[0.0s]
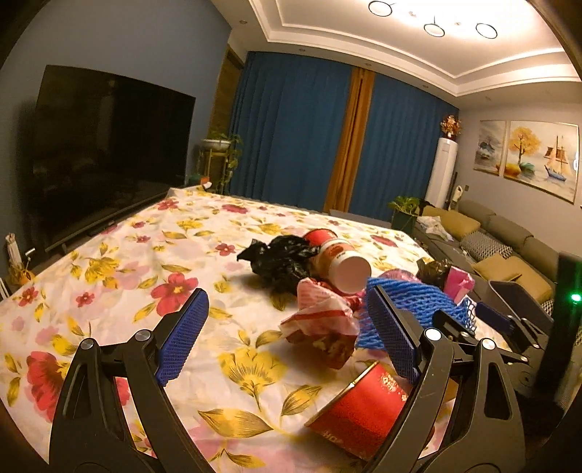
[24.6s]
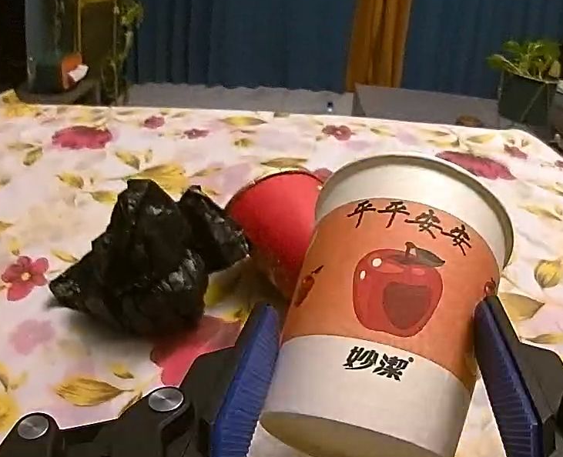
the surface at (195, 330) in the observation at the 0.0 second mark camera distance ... 0.092 metres
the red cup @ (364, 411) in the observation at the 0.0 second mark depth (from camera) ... 0.108 metres
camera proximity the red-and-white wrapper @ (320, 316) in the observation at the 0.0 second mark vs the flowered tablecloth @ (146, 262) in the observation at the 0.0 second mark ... the red-and-white wrapper
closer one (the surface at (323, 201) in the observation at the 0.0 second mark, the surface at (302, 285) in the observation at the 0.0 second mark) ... the surface at (302, 285) in the observation at the 0.0 second mark
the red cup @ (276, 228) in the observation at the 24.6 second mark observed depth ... 0.262 metres
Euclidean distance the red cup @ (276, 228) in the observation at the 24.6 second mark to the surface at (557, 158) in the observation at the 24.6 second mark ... 0.426 metres
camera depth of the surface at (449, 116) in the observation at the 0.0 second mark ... 2.552 metres
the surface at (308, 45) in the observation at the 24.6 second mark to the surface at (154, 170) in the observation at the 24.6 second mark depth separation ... 2.633 metres
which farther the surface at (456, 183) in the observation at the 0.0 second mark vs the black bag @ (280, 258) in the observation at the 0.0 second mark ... the surface at (456, 183) in the observation at the 0.0 second mark
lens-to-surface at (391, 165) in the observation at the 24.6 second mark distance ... 0.136 metres
